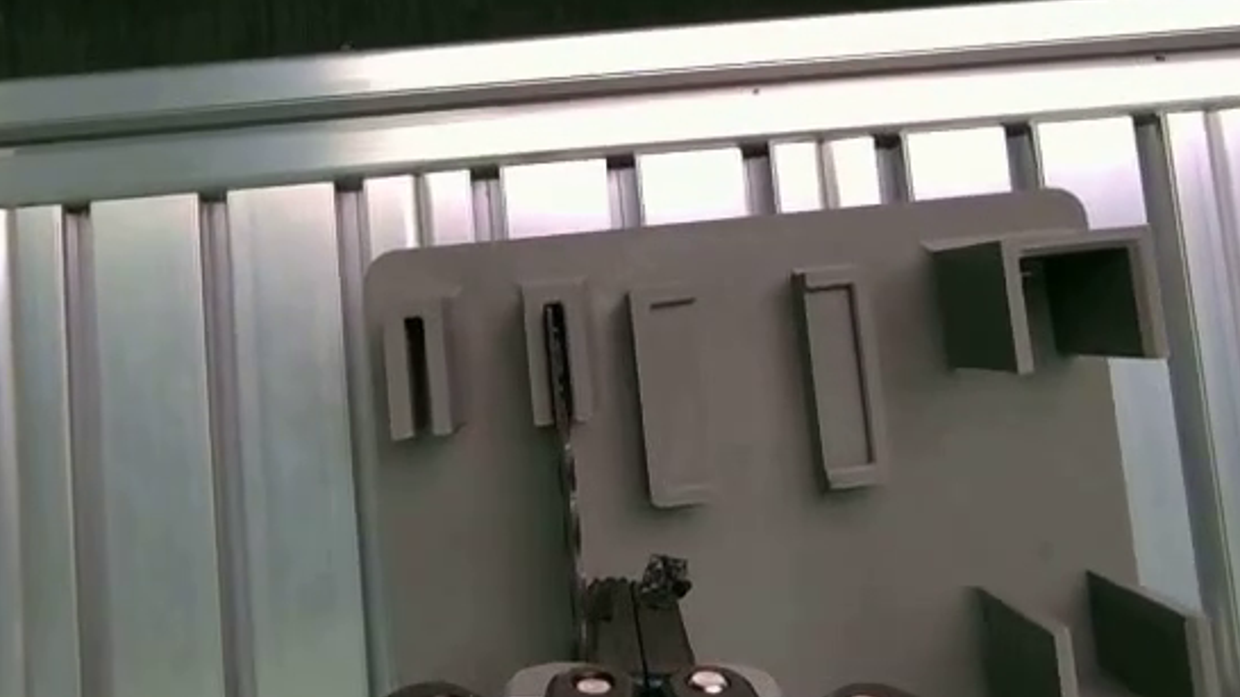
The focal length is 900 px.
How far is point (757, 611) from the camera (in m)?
0.25
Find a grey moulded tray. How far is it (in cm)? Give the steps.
Pixel: (845, 409)
Edge pixels: (375, 544), (1124, 474)
Apparent size = sqrt((1124 - 375)**2 + (544 - 474)**2) = 752 px
Actual size ~ 21.1 cm
Distance = focal length * actual size / apparent size = 900 * 21.1 / 752 = 25.3 cm
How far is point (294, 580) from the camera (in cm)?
25.2
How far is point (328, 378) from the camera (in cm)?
25.6
